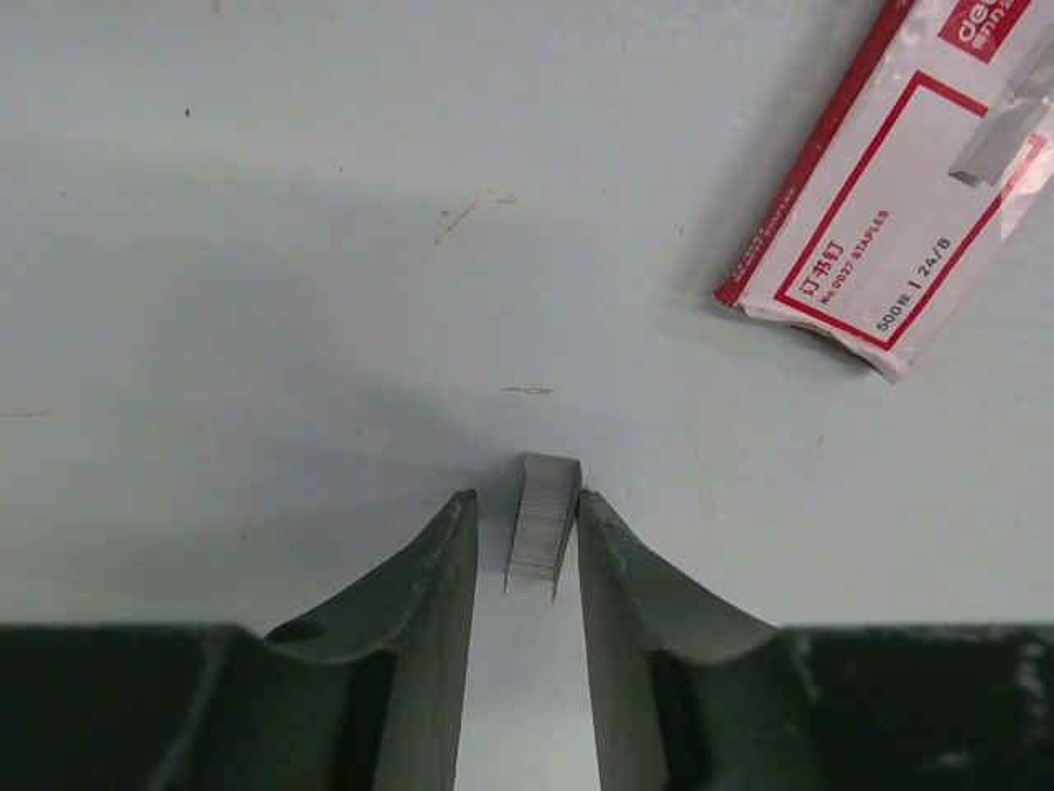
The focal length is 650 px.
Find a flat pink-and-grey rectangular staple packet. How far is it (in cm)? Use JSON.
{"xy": [898, 182], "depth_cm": 11.4}
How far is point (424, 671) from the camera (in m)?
0.084
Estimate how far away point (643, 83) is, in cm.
11.4
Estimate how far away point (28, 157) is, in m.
0.122
